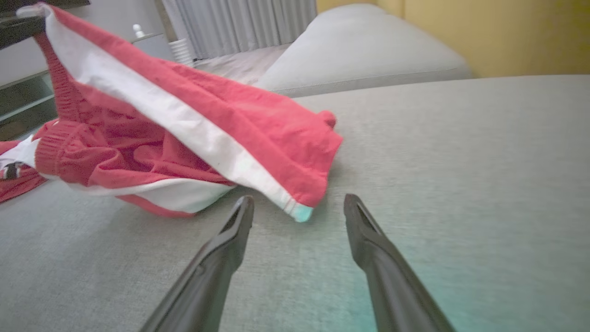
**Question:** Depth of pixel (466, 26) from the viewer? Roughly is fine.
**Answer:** 59 cm

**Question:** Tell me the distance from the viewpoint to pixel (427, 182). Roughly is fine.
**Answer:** 17 cm

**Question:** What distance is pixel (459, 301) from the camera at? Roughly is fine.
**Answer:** 11 cm

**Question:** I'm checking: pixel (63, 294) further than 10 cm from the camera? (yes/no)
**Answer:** Yes

